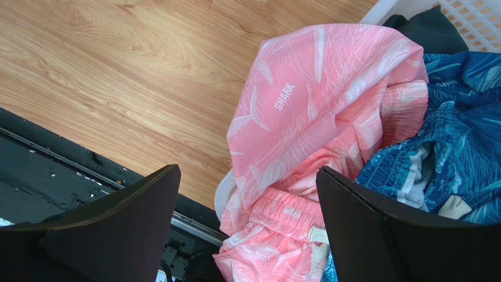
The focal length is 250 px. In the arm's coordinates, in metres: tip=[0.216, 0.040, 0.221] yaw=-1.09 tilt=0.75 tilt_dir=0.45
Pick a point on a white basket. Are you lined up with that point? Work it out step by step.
White basket: pixel (470, 18)
Going straight down, the gripper lands at: (245, 147)
Gap right in the picture ≈ 0.230 m
Gap up in the picture ≈ 0.123 m
Picture right, in the arm's axes = (cos(yaw), sin(yaw)) = (cos(-1.09), sin(-1.09)) = (0.462, -0.887)
Picture up, in the arm's axes = (-sin(yaw), cos(yaw)) = (0.887, 0.462)
Move = gap right × picture right + gap up × picture up = 0.230 × (0.462, -0.887) + 0.123 × (0.887, 0.462) = (0.215, -0.147) m
Target = tip + move = (0.216, 0.040) + (0.215, -0.147) = (0.431, -0.107) m
Length of the move = √(0.215² + (-0.147)²) = 0.260 m
Lined up (within 0.02 m)? 0.260 ≥ 0.02, so no
